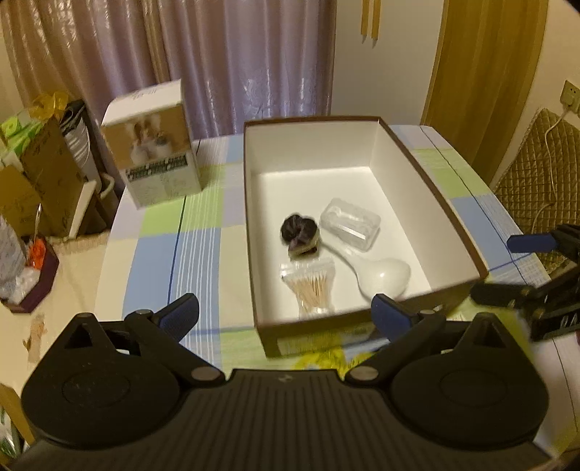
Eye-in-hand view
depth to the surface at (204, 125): 1381 millimeters
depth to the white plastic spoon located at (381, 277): 330 millimeters
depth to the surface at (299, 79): 1269 millimeters
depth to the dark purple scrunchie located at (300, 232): 357 millimeters
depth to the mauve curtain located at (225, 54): 1120 millimeters
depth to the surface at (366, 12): 699 millimeters
